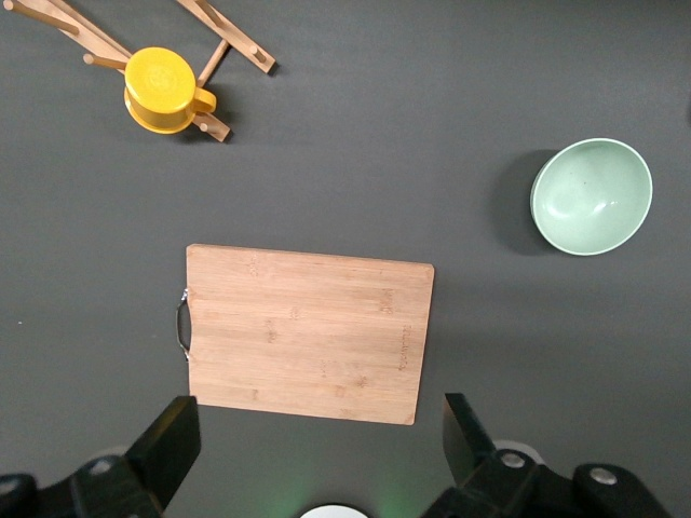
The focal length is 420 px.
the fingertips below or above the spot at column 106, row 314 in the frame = below
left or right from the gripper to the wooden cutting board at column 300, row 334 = left
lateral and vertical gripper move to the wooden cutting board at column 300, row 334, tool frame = left 5.7 cm / down 7.1 cm
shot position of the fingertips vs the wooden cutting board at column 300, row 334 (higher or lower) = lower
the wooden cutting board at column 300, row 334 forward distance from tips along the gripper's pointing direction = 41.0 cm
